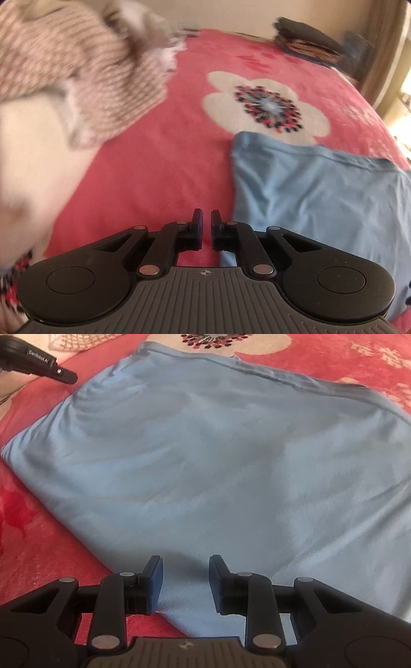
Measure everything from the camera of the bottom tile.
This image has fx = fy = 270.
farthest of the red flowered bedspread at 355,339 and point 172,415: the red flowered bedspread at 355,339
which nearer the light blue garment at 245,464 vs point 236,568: point 236,568
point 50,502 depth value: 22.9 centimeters
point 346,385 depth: 26.3 centimeters
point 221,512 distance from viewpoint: 20.0 centimeters
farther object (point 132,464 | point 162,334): point 162,334
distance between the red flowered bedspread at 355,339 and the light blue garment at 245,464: 36.7 centimeters
